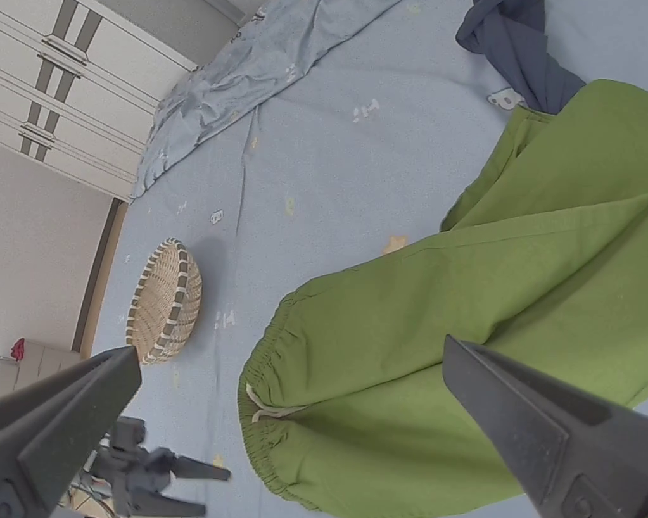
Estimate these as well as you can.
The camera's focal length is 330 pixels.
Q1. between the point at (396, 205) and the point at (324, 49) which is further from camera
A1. point at (324, 49)

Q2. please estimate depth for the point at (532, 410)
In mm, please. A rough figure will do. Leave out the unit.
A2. 62

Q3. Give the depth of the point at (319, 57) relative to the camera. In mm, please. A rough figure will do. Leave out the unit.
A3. 608

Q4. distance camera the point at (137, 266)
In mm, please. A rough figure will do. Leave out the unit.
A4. 978

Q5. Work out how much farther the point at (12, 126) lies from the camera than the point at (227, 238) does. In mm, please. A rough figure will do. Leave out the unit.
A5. 741

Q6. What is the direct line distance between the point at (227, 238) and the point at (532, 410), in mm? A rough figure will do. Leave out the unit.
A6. 633

